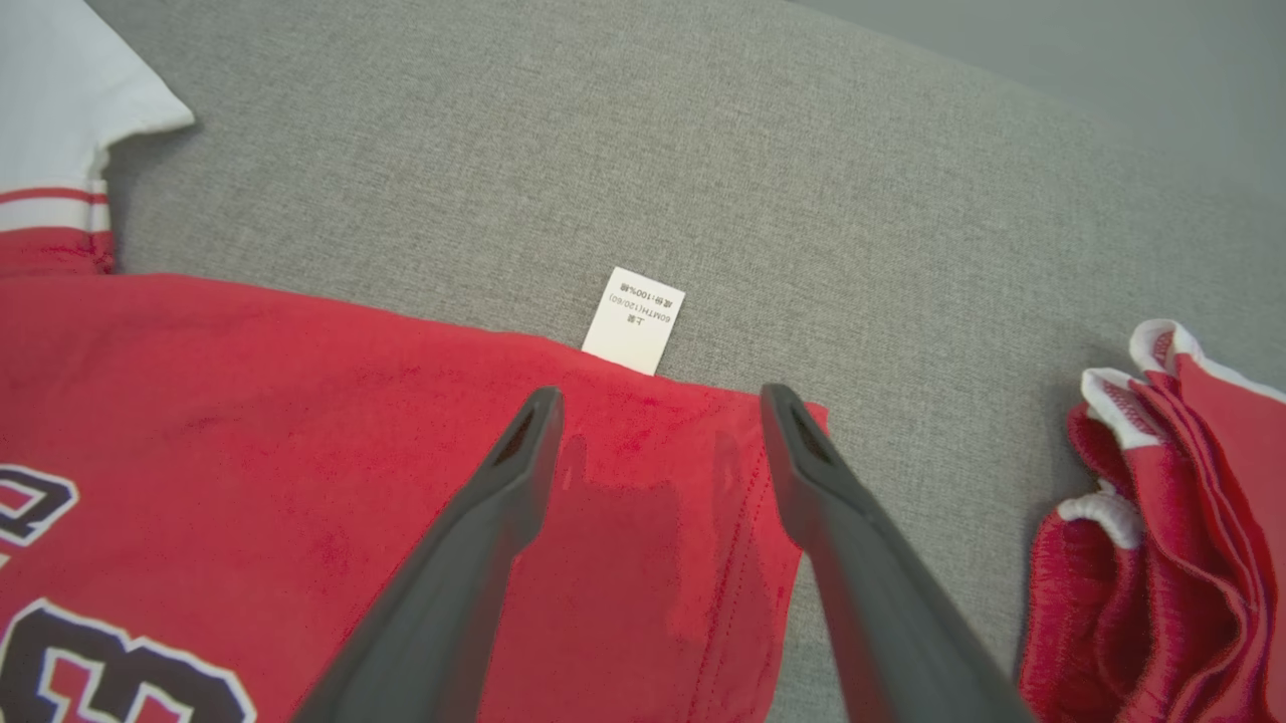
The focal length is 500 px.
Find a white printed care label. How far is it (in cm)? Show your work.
Location: (631, 324)
Edge pixels: (617, 363), (649, 279)
Size in the image = sqrt((649 - 617)^2 + (363 - 279)^2) = 90 px
Real size ≈ 3.0 cm
Depth = focal length * real size / size in the image = 500 * 3.0 / 90 = 16.7 cm
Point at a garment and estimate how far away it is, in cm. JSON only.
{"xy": [252, 428], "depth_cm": 14.2}
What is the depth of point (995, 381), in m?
0.189
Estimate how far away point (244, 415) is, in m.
0.141
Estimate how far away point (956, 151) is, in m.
0.222
